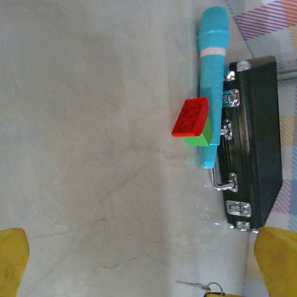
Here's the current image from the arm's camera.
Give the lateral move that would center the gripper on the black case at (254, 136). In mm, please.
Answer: 185 mm right.
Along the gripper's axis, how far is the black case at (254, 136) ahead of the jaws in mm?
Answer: 289 mm.
